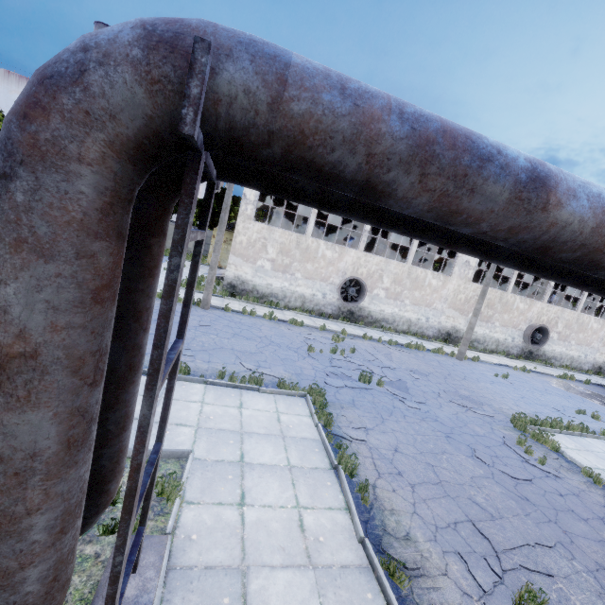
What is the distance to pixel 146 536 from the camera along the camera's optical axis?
12.1 feet

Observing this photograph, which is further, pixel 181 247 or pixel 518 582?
pixel 518 582

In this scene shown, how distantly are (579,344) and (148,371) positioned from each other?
38184mm

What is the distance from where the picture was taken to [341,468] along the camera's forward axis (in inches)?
253

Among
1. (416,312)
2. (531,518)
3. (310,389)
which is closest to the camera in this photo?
(531,518)

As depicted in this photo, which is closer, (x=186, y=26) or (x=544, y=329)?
(x=186, y=26)

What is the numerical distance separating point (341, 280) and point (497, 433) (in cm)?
1373

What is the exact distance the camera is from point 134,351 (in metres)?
2.69

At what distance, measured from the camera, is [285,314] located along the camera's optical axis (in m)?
20.3

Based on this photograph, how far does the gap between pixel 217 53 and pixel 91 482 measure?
137 inches

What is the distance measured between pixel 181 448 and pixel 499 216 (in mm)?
6529

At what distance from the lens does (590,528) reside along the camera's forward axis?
22.7ft

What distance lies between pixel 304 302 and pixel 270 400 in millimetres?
13642

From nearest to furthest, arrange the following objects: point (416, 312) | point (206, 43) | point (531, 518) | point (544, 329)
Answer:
point (206, 43)
point (531, 518)
point (416, 312)
point (544, 329)

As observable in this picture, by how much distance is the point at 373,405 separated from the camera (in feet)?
33.7

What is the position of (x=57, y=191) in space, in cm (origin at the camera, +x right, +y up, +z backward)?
(-110, 50, -136)

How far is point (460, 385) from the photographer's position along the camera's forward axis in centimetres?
1506

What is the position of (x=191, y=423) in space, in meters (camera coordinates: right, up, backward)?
(-2.52, -2.76, -6.87)

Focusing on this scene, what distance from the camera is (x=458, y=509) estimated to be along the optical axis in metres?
6.41

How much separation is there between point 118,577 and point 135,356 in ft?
5.14

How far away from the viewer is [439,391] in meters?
13.1

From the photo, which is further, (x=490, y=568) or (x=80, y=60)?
(x=490, y=568)

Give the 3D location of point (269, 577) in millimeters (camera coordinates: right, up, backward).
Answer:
(-447, -3762, -4145)
